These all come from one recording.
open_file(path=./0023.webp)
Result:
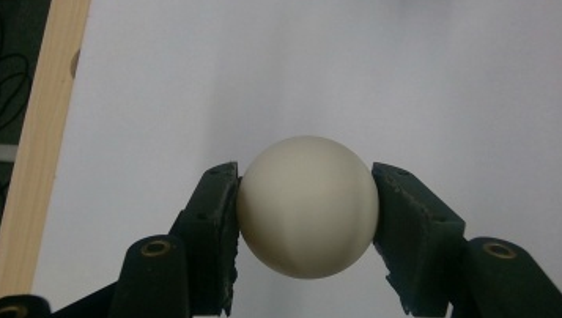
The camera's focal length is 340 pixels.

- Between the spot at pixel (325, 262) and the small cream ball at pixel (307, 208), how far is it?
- 1.4 centimeters
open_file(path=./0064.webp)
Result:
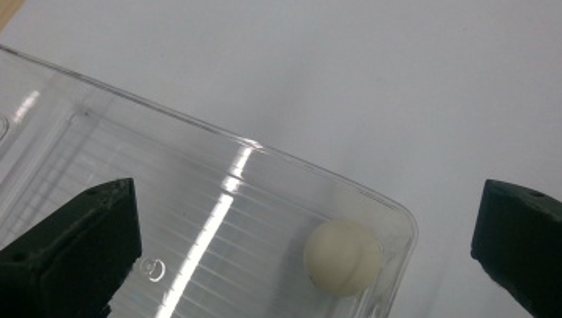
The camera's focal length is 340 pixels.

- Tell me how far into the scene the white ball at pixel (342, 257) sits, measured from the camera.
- 18.7 centimeters
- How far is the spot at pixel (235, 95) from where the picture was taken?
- 26.1 centimeters
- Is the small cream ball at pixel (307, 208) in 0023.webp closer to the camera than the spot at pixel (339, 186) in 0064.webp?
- yep
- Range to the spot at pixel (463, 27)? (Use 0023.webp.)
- 29.7 centimeters
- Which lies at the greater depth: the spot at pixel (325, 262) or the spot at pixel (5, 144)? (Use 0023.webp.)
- the spot at pixel (5, 144)
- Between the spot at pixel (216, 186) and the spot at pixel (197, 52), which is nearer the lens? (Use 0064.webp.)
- the spot at pixel (216, 186)
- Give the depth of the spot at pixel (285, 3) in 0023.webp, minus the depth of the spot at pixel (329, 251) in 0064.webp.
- 16.2 centimeters
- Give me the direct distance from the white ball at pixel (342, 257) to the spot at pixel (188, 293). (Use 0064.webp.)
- 10.2 centimeters
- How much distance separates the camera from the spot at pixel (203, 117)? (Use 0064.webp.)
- 25.8 centimeters
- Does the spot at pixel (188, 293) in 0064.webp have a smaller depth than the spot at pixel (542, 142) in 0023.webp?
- yep
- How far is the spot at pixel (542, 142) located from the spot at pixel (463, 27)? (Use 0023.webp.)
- 11.4 centimeters
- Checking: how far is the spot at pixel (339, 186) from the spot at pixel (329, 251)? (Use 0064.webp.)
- 5.1 centimeters
